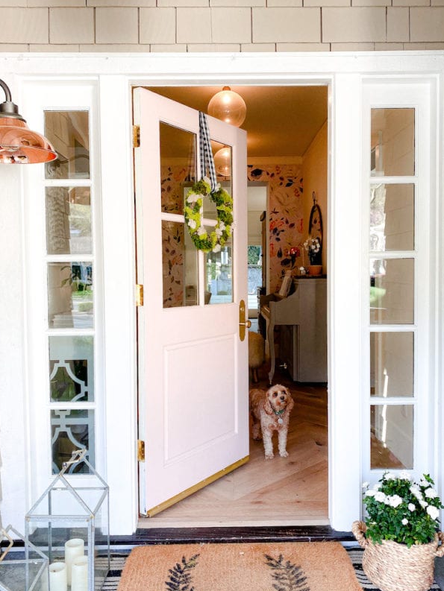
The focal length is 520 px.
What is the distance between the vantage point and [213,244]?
3023 mm

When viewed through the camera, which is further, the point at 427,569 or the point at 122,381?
the point at 122,381

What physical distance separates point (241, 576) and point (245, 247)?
1888 mm

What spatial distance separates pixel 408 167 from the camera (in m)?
2.57

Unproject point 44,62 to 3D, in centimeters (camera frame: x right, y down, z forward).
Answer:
(-82, -108, 244)

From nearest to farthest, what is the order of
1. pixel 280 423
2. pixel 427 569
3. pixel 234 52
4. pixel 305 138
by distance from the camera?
pixel 427 569, pixel 234 52, pixel 280 423, pixel 305 138

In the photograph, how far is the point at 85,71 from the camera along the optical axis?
8.02ft

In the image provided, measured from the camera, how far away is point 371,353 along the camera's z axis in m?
2.59

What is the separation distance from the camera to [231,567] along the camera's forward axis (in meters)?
2.24

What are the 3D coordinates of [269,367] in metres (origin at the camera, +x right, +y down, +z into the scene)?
(0.60, 0.90, 6.57)

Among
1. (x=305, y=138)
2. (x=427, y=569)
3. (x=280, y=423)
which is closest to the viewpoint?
(x=427, y=569)

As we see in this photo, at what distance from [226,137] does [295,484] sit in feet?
6.85

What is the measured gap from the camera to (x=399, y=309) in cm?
257

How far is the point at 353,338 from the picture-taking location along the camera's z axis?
2.48 m

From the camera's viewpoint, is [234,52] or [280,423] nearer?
[234,52]

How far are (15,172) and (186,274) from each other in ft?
3.27

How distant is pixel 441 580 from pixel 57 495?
5.87 feet

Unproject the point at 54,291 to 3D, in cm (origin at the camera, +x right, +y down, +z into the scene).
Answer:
(-82, -2, 258)

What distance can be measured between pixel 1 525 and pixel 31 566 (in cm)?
85

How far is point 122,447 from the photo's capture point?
8.18 feet

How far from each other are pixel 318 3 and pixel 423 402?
1967 millimetres

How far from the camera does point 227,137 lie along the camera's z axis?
10.3 feet

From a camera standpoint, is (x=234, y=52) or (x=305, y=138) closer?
(x=234, y=52)
